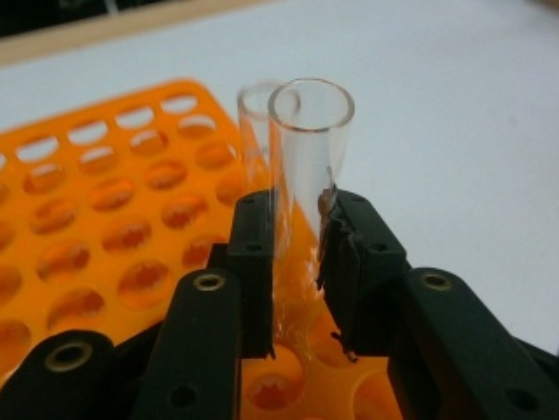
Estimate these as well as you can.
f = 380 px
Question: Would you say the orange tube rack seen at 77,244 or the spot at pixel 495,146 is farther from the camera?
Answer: The spot at pixel 495,146 is deeper.

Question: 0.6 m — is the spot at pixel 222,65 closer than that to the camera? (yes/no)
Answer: Yes

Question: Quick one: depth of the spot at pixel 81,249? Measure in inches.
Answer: It's 5.2 in away.

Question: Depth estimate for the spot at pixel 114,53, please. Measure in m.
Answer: I'd estimate 0.307 m.

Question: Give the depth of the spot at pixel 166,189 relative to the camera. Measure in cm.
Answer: Depth: 15.0 cm.

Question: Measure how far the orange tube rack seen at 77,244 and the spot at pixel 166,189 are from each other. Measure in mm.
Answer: Just about 38 mm.

